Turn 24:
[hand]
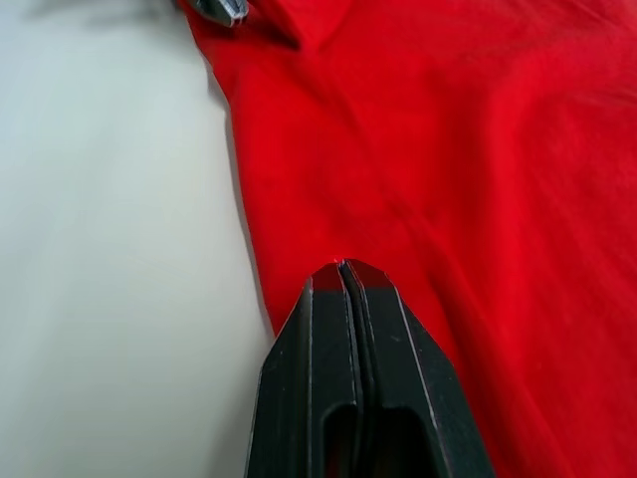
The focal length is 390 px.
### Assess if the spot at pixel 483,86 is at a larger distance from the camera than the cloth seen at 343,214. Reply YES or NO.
YES

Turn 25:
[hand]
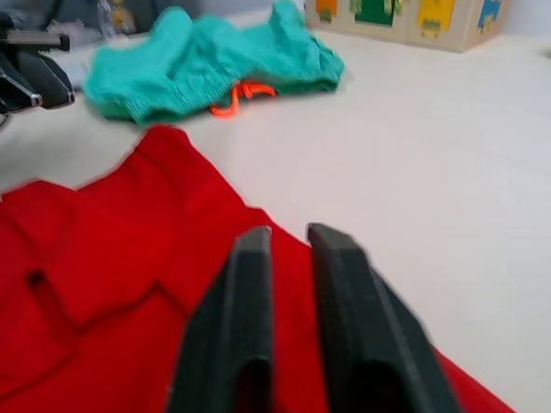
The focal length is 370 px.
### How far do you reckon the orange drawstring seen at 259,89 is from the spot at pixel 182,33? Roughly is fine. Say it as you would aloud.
eight inches

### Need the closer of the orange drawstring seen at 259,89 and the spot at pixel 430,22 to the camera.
the orange drawstring seen at 259,89

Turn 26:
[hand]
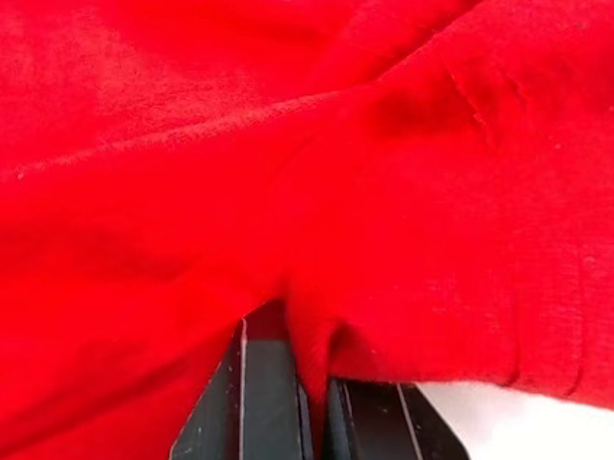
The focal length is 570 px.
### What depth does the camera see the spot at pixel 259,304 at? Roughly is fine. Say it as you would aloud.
three inches

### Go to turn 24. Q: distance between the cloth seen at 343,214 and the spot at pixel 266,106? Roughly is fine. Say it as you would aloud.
three inches

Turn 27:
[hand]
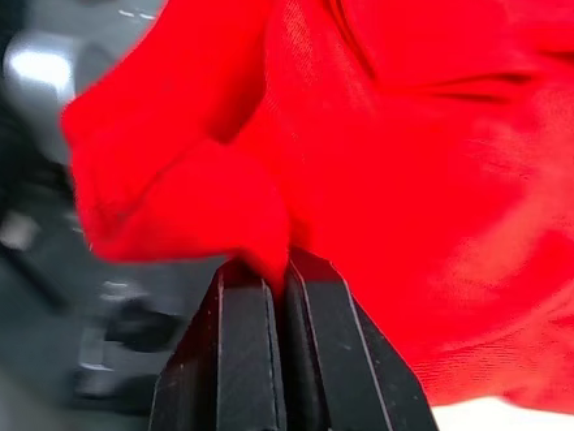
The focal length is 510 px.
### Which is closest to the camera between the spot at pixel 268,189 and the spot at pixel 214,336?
the spot at pixel 214,336

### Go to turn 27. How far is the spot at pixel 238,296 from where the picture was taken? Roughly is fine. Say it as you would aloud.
three inches

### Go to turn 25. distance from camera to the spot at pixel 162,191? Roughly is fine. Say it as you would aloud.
nine inches

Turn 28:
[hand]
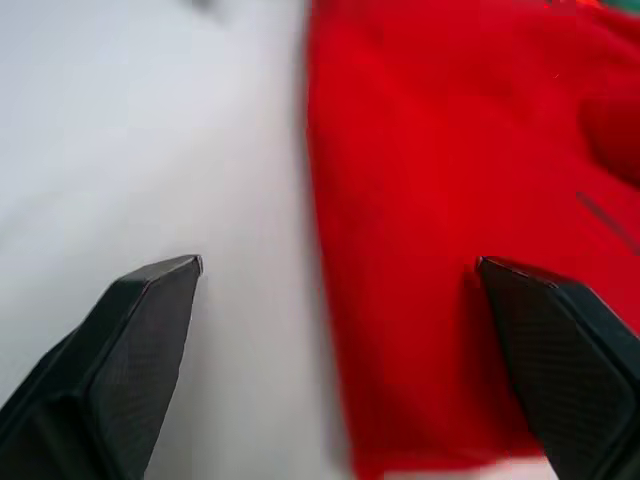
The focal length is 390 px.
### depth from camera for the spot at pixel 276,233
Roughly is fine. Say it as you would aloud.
five inches

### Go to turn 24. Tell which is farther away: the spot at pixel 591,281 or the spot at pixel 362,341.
the spot at pixel 591,281

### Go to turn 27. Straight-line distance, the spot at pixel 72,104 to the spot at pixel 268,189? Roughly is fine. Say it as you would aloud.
two inches

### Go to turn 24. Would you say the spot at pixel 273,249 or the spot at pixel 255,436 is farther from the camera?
the spot at pixel 273,249

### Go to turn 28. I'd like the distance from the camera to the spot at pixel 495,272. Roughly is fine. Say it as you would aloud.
four inches

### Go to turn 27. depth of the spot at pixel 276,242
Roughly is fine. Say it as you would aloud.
three inches

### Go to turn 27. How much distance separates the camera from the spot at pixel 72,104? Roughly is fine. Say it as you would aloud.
five inches

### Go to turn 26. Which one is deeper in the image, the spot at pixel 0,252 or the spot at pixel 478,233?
the spot at pixel 0,252

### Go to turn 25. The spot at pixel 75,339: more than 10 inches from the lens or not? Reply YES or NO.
NO

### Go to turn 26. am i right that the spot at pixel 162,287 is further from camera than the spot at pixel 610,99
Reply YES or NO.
YES

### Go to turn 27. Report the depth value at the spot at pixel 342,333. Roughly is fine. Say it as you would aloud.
three inches

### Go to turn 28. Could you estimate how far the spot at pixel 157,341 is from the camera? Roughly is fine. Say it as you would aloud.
three inches

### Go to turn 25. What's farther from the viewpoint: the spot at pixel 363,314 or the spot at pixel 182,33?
the spot at pixel 182,33

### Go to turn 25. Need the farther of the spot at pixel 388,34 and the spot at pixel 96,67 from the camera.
the spot at pixel 388,34

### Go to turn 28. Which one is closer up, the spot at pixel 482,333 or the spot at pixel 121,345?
the spot at pixel 121,345

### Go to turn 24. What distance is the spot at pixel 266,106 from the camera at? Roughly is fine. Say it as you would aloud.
six inches

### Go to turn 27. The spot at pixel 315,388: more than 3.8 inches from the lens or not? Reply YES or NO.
NO

